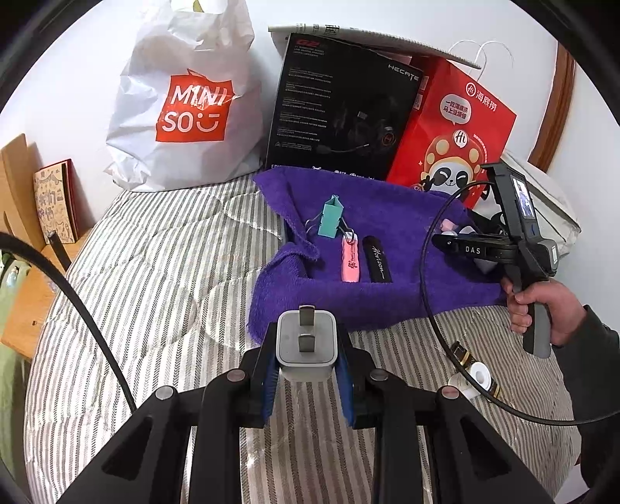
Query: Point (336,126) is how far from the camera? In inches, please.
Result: 12.1in
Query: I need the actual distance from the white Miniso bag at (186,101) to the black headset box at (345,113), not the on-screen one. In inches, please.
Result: 8.6in
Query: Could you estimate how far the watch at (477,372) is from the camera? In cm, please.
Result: 14.8cm
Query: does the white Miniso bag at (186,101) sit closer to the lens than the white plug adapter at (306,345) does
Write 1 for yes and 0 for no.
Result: 0
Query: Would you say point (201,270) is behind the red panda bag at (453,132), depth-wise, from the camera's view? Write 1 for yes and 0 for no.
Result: 0
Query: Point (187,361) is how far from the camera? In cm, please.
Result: 14.6cm
